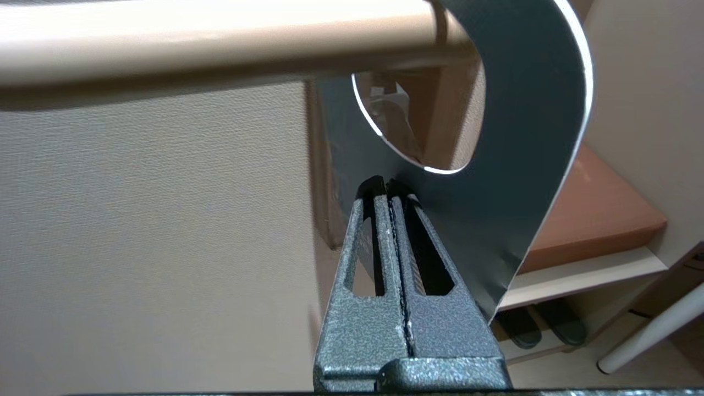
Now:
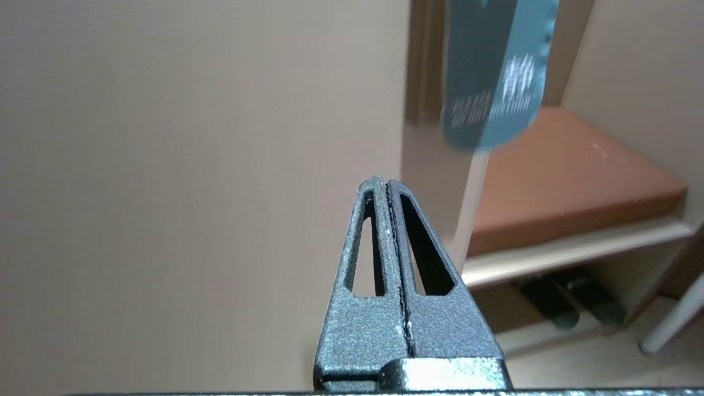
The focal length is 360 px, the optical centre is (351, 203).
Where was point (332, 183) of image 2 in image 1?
[229, 288]
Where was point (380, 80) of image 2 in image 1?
[282, 179]
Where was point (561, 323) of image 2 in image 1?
[523, 342]
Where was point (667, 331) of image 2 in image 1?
[626, 356]
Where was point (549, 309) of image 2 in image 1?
[512, 328]
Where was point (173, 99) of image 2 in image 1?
out of view
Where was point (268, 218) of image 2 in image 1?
[144, 328]
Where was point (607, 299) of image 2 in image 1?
[572, 318]
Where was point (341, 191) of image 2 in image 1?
[245, 295]
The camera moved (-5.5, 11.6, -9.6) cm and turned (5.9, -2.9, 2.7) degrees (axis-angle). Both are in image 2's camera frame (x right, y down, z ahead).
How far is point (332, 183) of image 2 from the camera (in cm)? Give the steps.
In image 1: (229, 288)
Lens distortion: small
With the camera's turn undone = (229, 288) rotated by (-5.9, 2.9, -2.7) degrees = (251, 332)
Shift in y = 332 - 183 = 149 px
Pixels from centre = 332 - 203 = 129 px
Depth = (focal length * move down - pixels from centre * move ahead) / shift = (360 * 11.6 - 129 * (-9.6)) / 149 = (4176 - (-1238.4)) / 149 = 5414.4 / 149 = 36.3 cm
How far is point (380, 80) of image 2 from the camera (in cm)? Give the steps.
In image 1: (282, 179)
Lens distortion: small
With the camera's turn undone = (282, 179) rotated by (-5.9, 2.9, -2.7) degrees = (301, 219)
Shift in y = 219 - 80 = 139 px
Pixels from centre = 219 - 203 = 16 px
Depth = (focal length * move down - pixels from centre * move ahead) / shift = (360 * 11.6 - 16 * (-9.6)) / 139 = (4176 - (-153.6)) / 139 = 4329.6 / 139 = 31.1 cm
